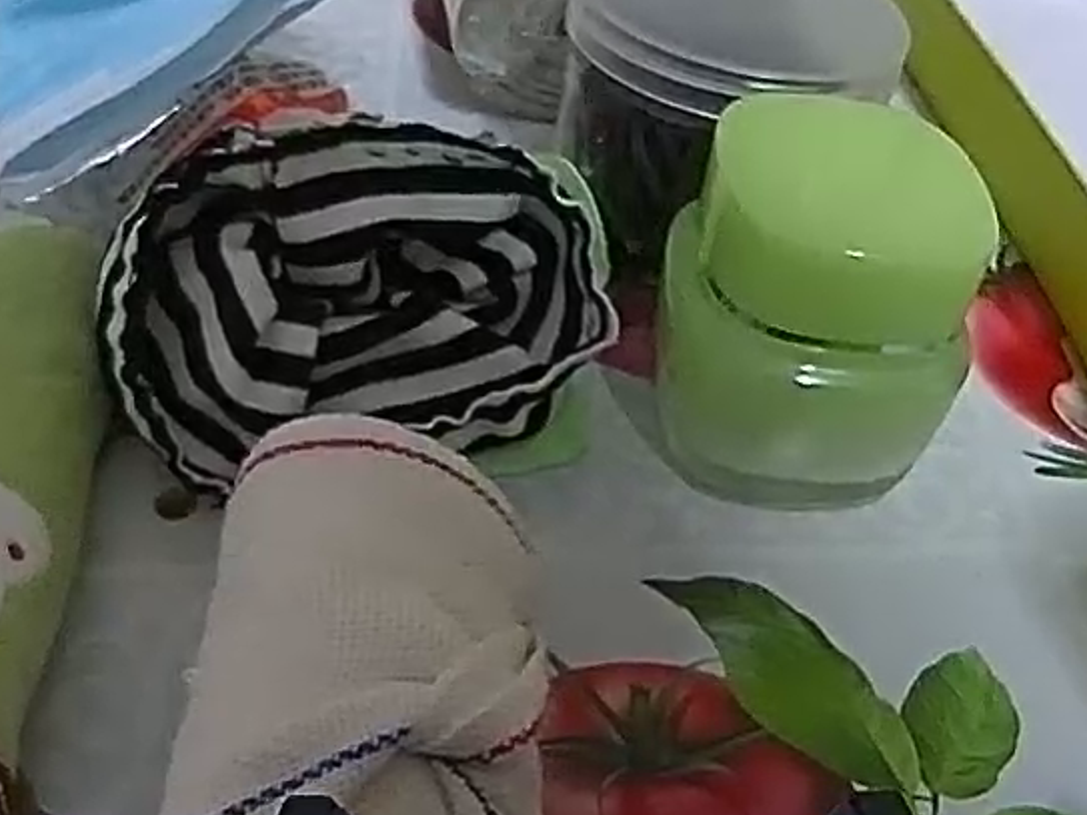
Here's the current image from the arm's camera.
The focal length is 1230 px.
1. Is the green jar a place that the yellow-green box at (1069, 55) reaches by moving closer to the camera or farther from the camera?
closer
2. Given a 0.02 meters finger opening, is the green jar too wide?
yep
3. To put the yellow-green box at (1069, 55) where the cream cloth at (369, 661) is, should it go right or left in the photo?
left
